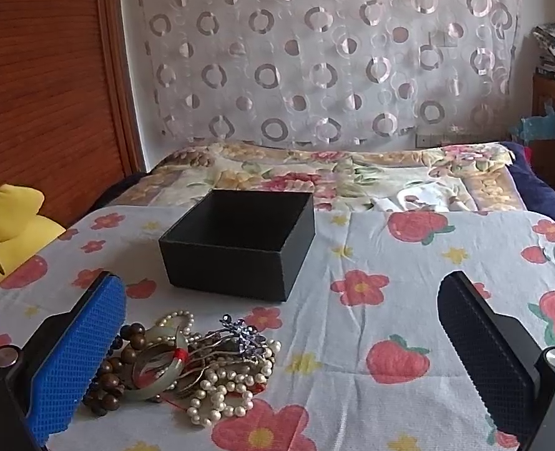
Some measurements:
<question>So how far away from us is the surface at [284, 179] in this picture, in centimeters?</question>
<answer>131.7 cm, roughly.</answer>
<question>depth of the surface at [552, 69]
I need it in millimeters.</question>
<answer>It's 1581 mm away.</answer>
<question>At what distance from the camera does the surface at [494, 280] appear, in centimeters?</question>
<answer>It's about 33.3 cm away.</answer>
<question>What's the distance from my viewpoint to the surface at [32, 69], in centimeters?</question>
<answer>I'd estimate 88.5 cm.</answer>
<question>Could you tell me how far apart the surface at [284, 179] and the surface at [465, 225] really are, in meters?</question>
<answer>Roughly 0.926 m in a straight line.</answer>
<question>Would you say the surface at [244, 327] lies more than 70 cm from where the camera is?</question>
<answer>no</answer>
